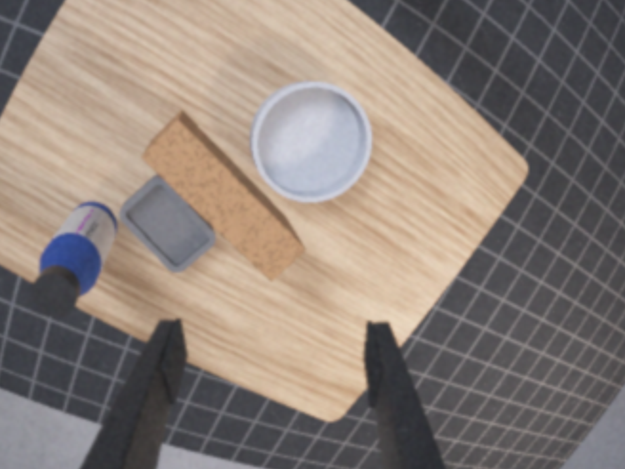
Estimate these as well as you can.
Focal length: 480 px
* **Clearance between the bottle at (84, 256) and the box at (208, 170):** 7 centimetres
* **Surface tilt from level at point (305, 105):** 0 degrees
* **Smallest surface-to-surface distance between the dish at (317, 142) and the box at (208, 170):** 1 centimetre
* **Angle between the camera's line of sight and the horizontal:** 66 degrees
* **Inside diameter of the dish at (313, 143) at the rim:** 9 centimetres
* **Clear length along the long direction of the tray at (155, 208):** 7 centimetres
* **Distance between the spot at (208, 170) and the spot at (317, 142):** 12 centimetres
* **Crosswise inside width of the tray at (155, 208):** 4 centimetres
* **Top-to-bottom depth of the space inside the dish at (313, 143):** 2 centimetres
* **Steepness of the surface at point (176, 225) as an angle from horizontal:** 0 degrees
